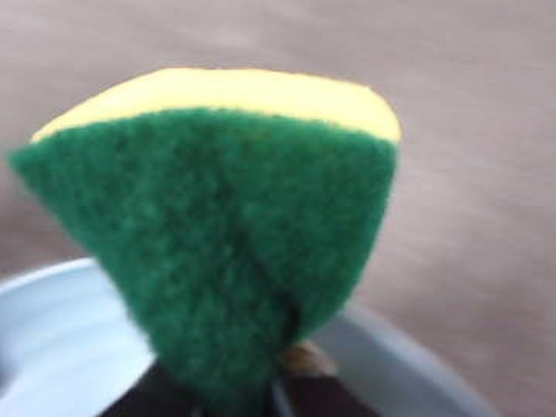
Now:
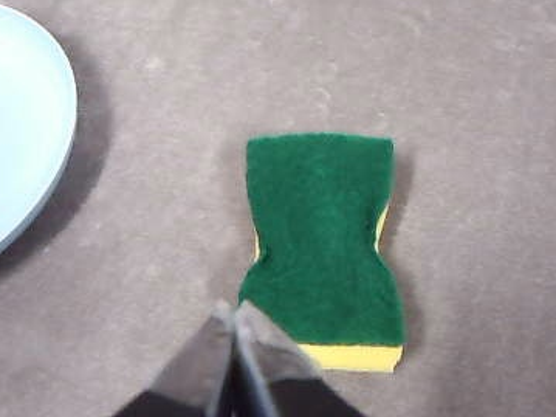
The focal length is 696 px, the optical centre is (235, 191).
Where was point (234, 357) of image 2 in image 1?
on the gripper
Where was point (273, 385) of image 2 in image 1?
on the gripper
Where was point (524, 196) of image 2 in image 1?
out of view
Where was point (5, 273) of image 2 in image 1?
out of view
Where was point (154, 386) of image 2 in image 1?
on the gripper
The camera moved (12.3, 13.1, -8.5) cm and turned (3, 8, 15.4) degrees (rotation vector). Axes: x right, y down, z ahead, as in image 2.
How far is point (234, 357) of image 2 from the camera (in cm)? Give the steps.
Match in image 1: it moves with the camera, so can't triangulate
Estimated depth ≈ 11.2 cm
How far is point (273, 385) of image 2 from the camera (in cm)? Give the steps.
Match in image 1: it moves with the camera, so can't triangulate
Estimated depth ≈ 9.8 cm
